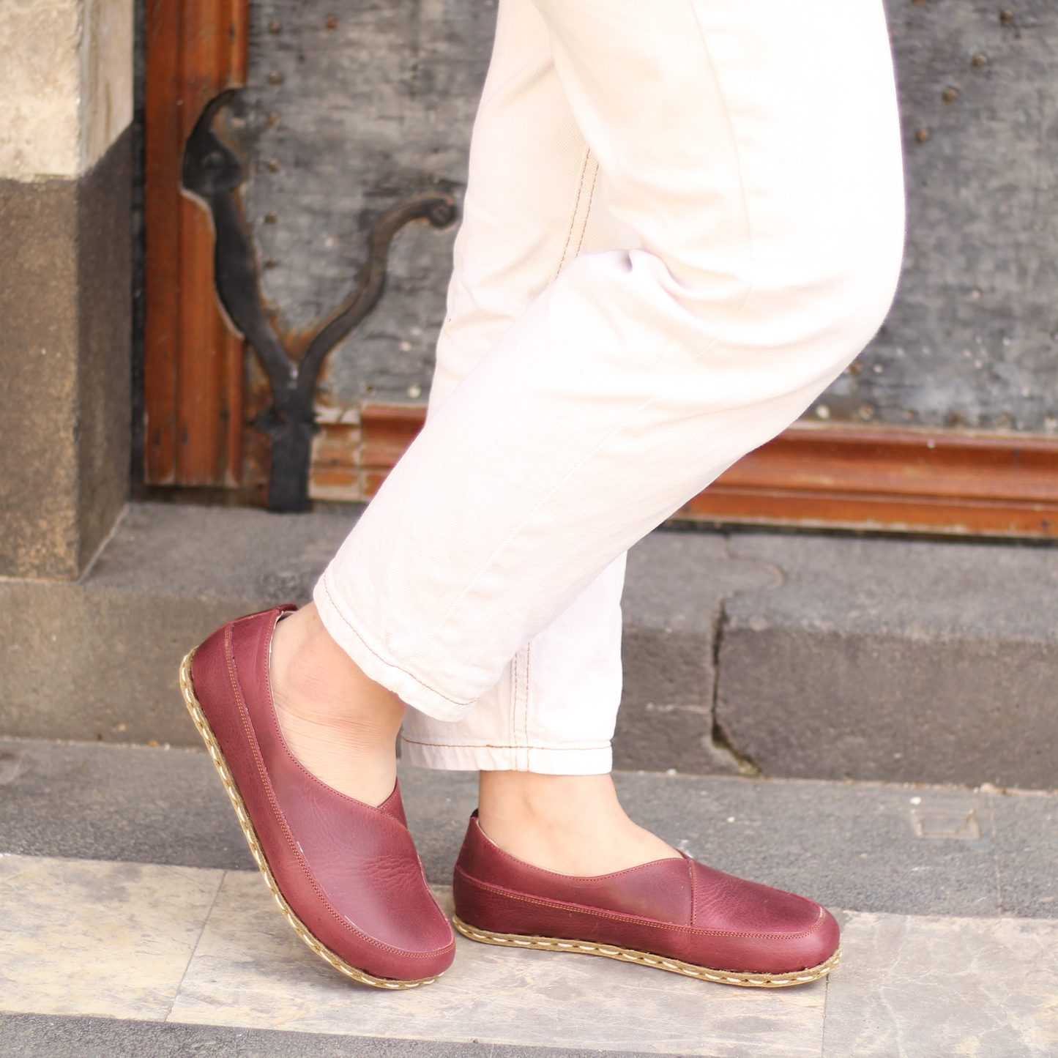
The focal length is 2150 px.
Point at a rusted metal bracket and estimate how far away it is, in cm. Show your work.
Pixel: (247, 302)
Edges: (235, 89), (308, 508)
Size in pixels = √((308 - 235)² + (508 - 89)²) = 425 px
True size ≈ 34.7 cm
Distance from the camera = focal length × true size / size in pixels = 2150 × 34.7 / 425 = 175.5 cm
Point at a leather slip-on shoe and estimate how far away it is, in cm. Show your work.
Pixel: (646, 917)
Edges: (453, 888), (840, 948)
Size in pixels = √((840 - 453)² + (948 - 888)²) = 392 px
True size ≈ 24.3 cm
Distance from the camera = focal length × true size / size in pixels = 2150 × 24.3 / 392 = 133.3 cm
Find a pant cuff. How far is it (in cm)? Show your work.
Pixel: (509, 758)
Edges: (401, 755), (613, 761)
Size in pixels = √((613 - 401)² + (761 - 755)²) = 212 px
True size ≈ 13.2 cm
Distance from the camera = focal length × true size / size in pixels = 2150 × 13.2 / 212 = 133.9 cm
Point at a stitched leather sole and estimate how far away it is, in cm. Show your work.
Pixel: (646, 957)
Edges: (452, 922), (823, 976)
Size in pixels = √((823 - 452)² + (976 - 922)²) = 375 px
True size ≈ 23.3 cm
Distance from the camera = focal length × true size / size in pixels = 2150 × 23.3 / 375 = 133.6 cm
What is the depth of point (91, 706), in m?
1.62
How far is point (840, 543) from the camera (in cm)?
176.3
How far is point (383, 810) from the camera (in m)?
1.30
